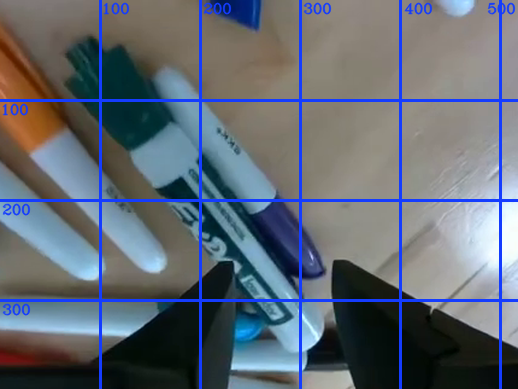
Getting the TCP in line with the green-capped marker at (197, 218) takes 3 centimeters to the left and 1 centimeter up.
